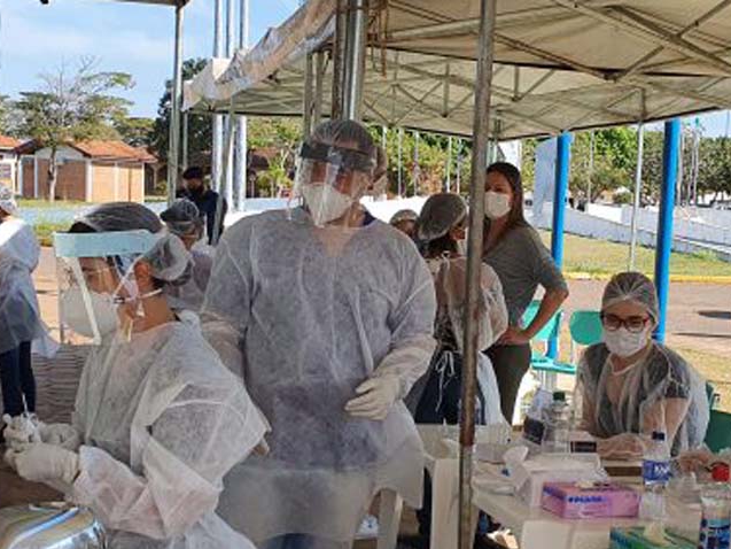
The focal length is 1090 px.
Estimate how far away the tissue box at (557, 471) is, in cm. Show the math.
Edge pixels: (513, 486), (599, 461)
Real size ≈ 23.9 cm
Apparent size = √((599 − 513)² + (486 − 461)²) = 90 px
Depth = focal length × real size / apparent size = 1090 × 23.9 / 90 = 289.5 cm
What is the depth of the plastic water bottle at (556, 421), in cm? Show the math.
Edge pixels: (561, 390), (555, 452)
Real size ≈ 19.6 cm
Apparent size = √((561 − 555)² + (452 − 390)²) = 62 px
Depth = focal length × real size / apparent size = 1090 × 19.6 / 62 = 344.6 cm
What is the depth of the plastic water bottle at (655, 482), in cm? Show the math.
Edge pixels: (658, 430), (654, 522)
Real size ≈ 24.1 cm
Apparent size = √((658 − 654)² + (522 − 430)²) = 92 px
Depth = focal length × real size / apparent size = 1090 × 24.1 / 92 = 285.5 cm
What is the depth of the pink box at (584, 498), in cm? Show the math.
Edge pixels: (540, 501), (640, 499)
Real size ≈ 25.0 cm
Apparent size = √((640 − 540)² + (501 − 499)²) = 100 px
Depth = focal length × real size / apparent size = 1090 × 25.0 / 100 = 272.5 cm
